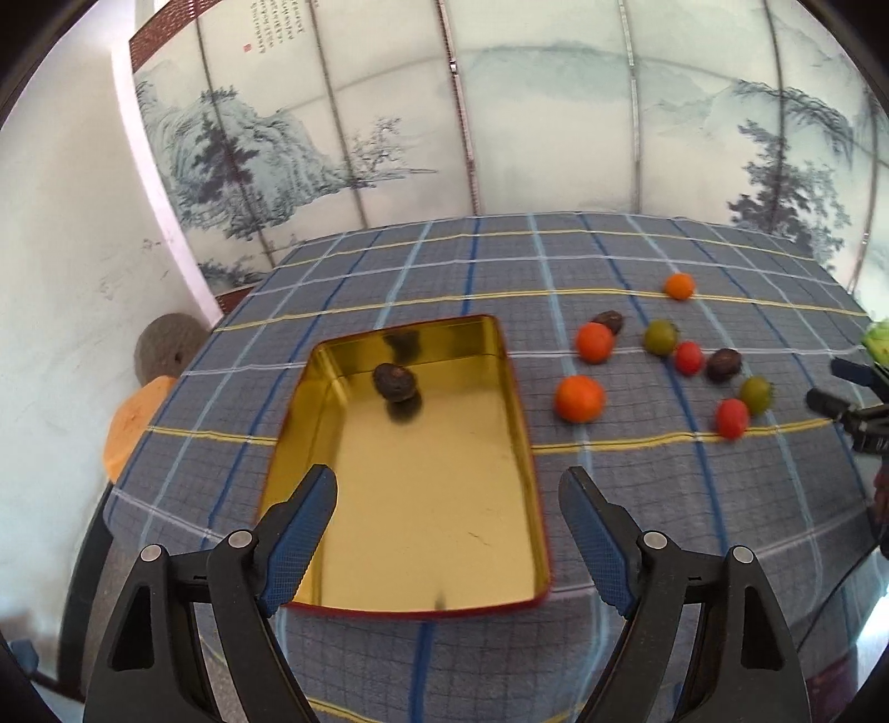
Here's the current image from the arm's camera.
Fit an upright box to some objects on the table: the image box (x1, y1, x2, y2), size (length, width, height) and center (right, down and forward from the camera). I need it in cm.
orange fruit: [554, 375, 606, 423], [4.0, 2.9, 3.0], [10.5, 3.3, 24.7] cm

